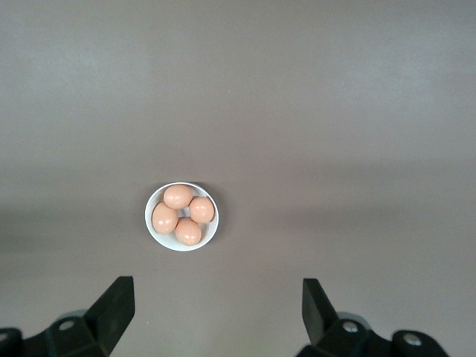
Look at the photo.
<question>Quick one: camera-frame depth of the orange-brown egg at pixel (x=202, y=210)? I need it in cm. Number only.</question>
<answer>47</answer>
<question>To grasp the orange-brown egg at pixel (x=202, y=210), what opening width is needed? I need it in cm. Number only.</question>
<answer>4</answer>
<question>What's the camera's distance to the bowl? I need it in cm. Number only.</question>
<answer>49</answer>
